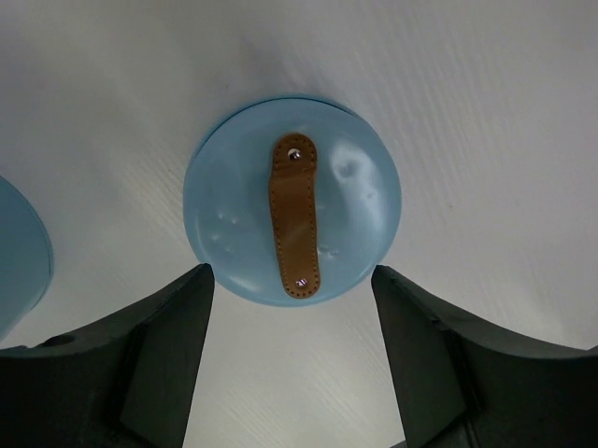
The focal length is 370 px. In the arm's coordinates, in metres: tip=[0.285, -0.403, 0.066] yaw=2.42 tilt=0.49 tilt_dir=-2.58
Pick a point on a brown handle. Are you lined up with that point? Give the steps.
Brown handle: pixel (295, 154)
Spot straight below the gripper: (289, 253)
Gap right in the picture ≈ 0.002 m
Gap up in the picture ≈ 0.045 m
Picture right, in the arm's axes = (cos(yaw), sin(yaw)) = (cos(2.42), sin(2.42)) = (-0.751, 0.661)
Picture up, in the arm's axes = (-sin(yaw), cos(yaw)) = (-0.661, -0.751)
Move = gap right × picture right + gap up × picture up = 0.002 × (-0.751, 0.661) + 0.045 × (-0.661, -0.751) = (-0.031, -0.032) m
Goal = tip + move = (0.285, -0.403) + (-0.031, -0.032) = (0.254, -0.435) m
Length of the move = √((-0.031)² + (-0.032)²) = 0.045 m
Lined up (within 0.02 m)? 0.045 ≥ 0.02, so no
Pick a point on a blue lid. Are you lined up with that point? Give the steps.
Blue lid: pixel (358, 190)
Spot straight below the gripper: (289, 253)
Gap right in the picture ≈ 0.032 m
Gap up in the picture ≈ 0.027 m
Picture right, in the arm's axes = (cos(yaw), sin(yaw)) = (cos(2.42), sin(2.42)) = (-0.751, 0.661)
Picture up, in the arm's axes = (-sin(yaw), cos(yaw)) = (-0.661, -0.751)
Move = gap right × picture right + gap up × picture up = 0.032 × (-0.751, 0.661) + 0.027 × (-0.661, -0.751) = (-0.042, 0.001) m
Goal = tip + move = (0.285, -0.403) + (-0.042, 0.001) = (0.243, -0.402) m
Length of the move = √((-0.042)² + 0.001²) = 0.042 m
Lined up (within 0.02 m)? 0.042 ≥ 0.02, so no
